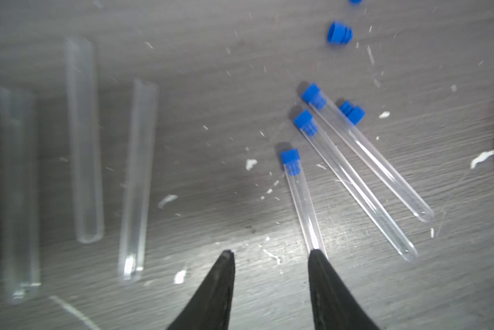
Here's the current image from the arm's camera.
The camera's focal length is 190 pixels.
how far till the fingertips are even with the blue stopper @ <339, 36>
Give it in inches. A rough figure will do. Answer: approx. 5 inches
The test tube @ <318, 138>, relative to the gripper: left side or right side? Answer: right
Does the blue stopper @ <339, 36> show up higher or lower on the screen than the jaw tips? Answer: higher
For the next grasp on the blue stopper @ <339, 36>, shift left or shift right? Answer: right
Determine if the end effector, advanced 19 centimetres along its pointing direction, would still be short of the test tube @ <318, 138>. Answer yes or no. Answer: no
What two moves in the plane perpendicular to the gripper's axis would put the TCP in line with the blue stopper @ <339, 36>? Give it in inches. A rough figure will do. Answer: right 3 inches / up 4 inches
